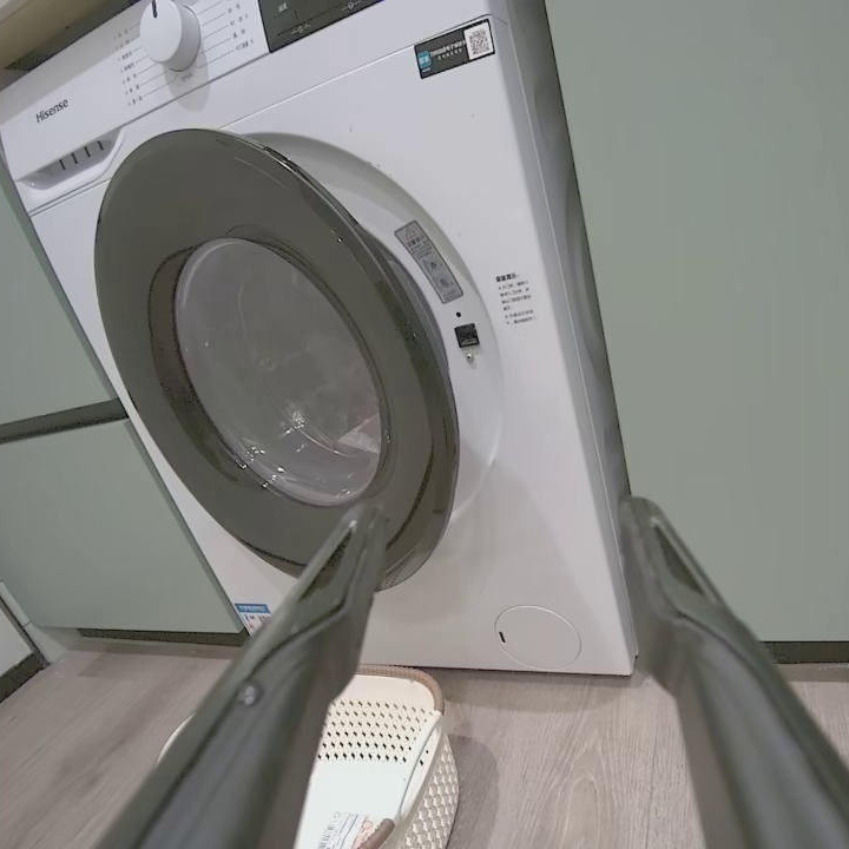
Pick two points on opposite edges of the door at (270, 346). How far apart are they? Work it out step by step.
Actual span ≈ 51.0 cm
Endpoints: (138, 148), (418, 567)
Span in the image = √((418 − 138)² + (567 − 148)²) = 504 px
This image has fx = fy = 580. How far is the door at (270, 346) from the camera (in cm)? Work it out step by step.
Depth = focal length × actual span ÷ span in the image = 580 × 51.0 ÷ 504 = 58.7 cm
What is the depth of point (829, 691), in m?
0.66
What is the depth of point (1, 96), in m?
0.61
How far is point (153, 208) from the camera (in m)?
0.58
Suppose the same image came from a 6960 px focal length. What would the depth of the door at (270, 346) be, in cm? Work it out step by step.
Depth = focal length × actual span ÷ span in the image = 6960 × 51.0 ÷ 504 = 704.3 cm
